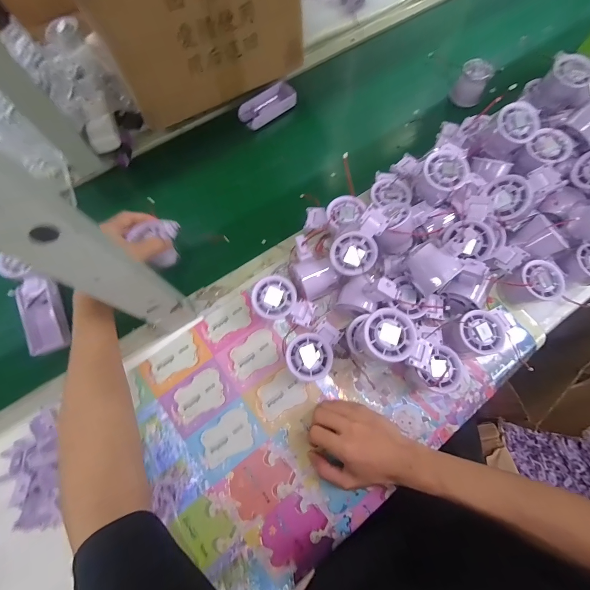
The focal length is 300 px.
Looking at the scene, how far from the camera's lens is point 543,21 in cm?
114.2

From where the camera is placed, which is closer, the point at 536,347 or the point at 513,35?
the point at 536,347

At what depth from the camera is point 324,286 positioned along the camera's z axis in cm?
42.8

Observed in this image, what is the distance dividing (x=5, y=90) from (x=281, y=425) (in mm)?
557

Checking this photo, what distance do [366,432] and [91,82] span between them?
72.1cm

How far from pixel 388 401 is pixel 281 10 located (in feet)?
2.032

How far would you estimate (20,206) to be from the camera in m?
0.173

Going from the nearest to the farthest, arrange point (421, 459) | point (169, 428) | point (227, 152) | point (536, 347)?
point (421, 459) → point (169, 428) → point (536, 347) → point (227, 152)

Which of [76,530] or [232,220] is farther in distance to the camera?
[232,220]

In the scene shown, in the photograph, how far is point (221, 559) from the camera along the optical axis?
0.355m

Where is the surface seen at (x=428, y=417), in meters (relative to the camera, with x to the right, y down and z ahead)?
(0.182, 0.166, 0.409)

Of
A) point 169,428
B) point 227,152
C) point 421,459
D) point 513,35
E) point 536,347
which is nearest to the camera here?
point 421,459

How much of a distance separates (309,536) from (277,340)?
0.243 meters

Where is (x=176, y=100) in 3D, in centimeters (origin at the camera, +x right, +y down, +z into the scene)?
(-19.6, -32.1, 49.6)

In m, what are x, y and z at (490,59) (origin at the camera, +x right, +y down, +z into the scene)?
(0.851, -1.026, 1.309)

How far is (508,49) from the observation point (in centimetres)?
126.5

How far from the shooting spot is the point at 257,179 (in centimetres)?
71.8

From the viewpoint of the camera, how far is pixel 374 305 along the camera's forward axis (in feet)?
1.338

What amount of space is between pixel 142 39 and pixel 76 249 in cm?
39.8

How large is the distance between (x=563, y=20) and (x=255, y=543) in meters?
1.841

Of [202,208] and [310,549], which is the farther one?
[202,208]

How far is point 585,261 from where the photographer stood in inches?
16.65

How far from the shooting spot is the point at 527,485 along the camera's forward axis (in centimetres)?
32.6
